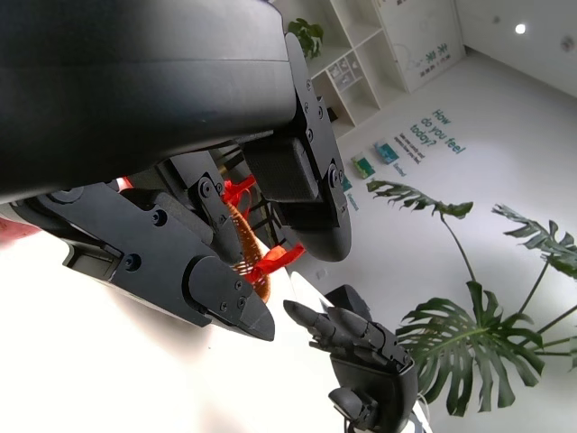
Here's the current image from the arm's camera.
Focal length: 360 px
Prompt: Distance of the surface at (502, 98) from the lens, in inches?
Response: 126.6

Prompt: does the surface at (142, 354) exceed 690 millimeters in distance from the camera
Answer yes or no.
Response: No

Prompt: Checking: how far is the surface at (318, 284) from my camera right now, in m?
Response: 3.235

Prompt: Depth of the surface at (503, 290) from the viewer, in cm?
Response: 241.8

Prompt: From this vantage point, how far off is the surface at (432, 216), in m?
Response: 2.982

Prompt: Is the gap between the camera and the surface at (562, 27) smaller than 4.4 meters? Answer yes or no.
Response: Yes

